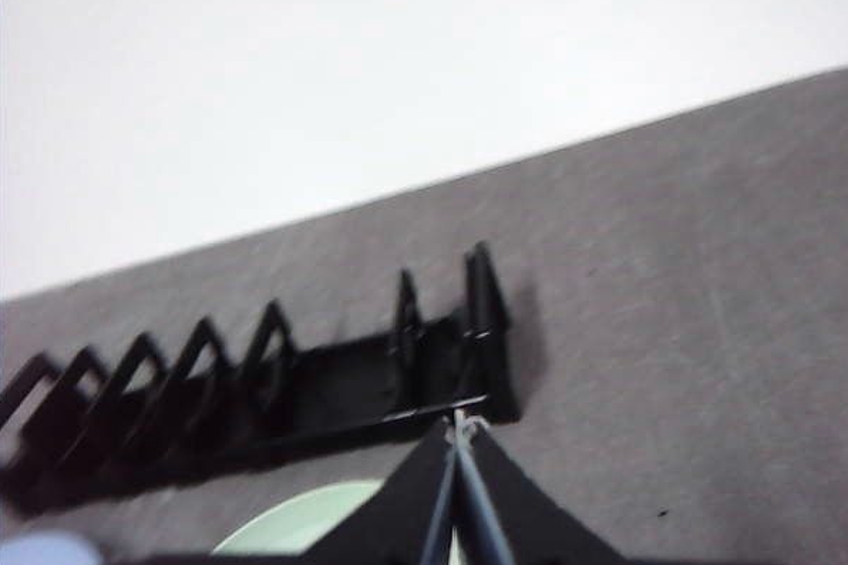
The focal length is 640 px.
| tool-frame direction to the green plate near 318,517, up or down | down |
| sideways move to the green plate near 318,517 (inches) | left: 3.5 |
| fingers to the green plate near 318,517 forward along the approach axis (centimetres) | 21.7 |
